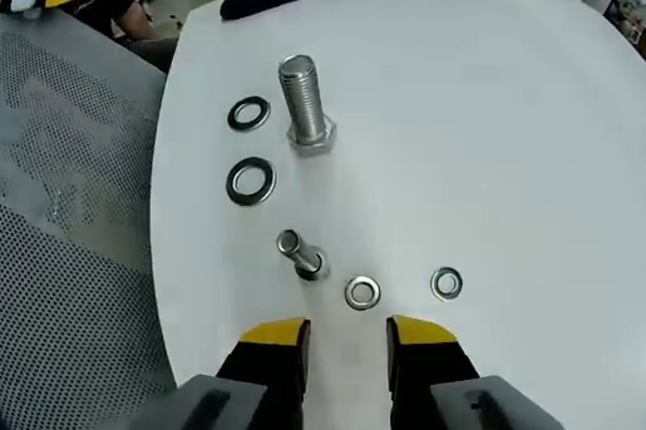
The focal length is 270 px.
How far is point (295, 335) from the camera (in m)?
0.09
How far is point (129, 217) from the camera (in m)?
0.17
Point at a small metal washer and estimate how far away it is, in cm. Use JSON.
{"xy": [360, 280], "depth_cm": 14.2}
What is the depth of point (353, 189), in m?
0.16
